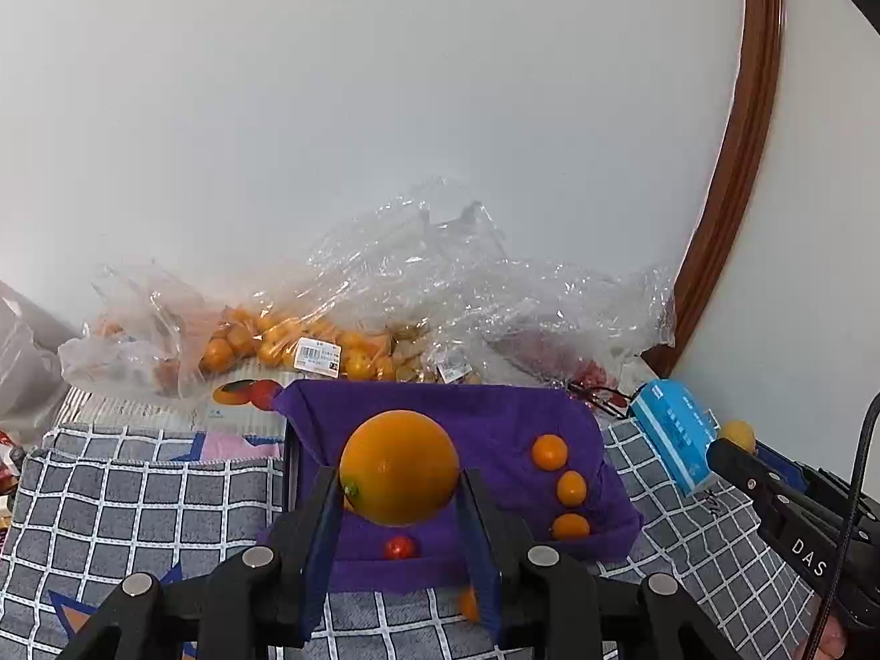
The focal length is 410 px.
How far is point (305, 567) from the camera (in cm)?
7.5
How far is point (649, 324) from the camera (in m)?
0.53
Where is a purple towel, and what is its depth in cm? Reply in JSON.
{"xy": [492, 425], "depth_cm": 44.8}
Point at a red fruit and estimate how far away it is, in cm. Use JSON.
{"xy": [399, 548], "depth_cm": 30.3}
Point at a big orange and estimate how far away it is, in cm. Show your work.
Location: (399, 466)
Edges: (343, 487), (454, 448)
Apparent size = √((454 − 343)² + (487 − 448)²) = 118 px
Actual size ≈ 3.3 cm
Distance = focal length × actual size / apparent size = 410 × 3.3 / 118 = 11.5 cm
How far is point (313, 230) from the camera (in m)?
0.47
